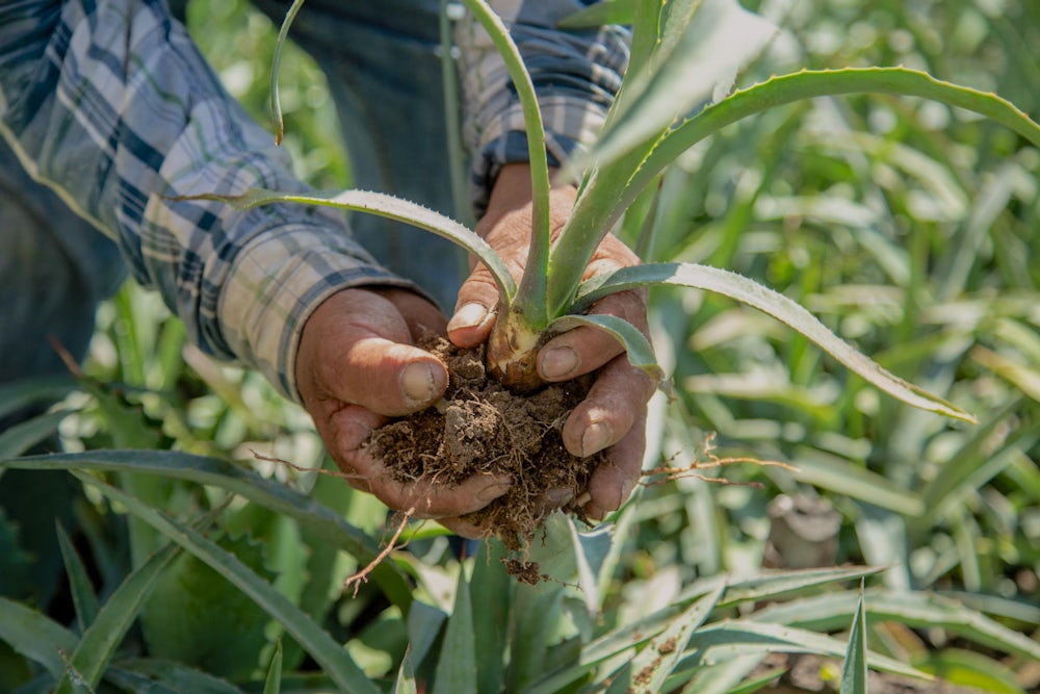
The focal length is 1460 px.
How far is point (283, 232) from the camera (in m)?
0.774
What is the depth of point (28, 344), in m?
0.975
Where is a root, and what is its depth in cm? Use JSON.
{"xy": [707, 464], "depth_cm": 71.8}
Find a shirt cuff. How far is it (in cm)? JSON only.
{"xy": [288, 293], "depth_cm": 74.9}
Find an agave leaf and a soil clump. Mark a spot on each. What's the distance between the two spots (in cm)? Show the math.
Agave leaf: pixel (775, 310), depth: about 64.2 cm
Soil clump: pixel (491, 444), depth: about 68.6 cm
Offset in the image plane: about 14.0 cm
Depth offset = 68.6 - 64.2 = 4.4 cm
Straight-line distance = sqrt(offset in the image plane^2 + depth offset^2) = sqrt(14.0^2 + 4.4^2) = 14.7 cm
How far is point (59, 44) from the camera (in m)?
0.795
